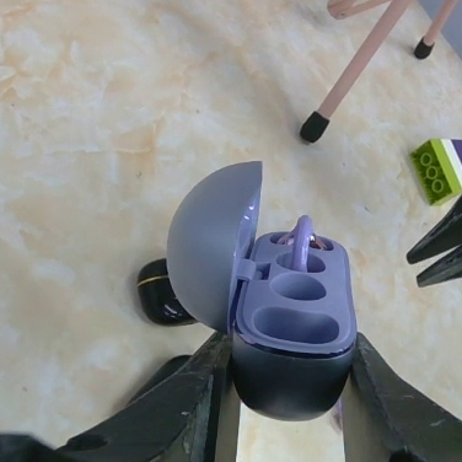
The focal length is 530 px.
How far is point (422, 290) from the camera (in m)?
0.51
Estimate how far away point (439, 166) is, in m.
0.56
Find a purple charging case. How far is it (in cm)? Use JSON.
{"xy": [281, 307], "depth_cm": 11.5}
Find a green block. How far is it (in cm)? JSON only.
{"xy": [434, 166], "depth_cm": 56.2}
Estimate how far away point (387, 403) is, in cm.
9.1
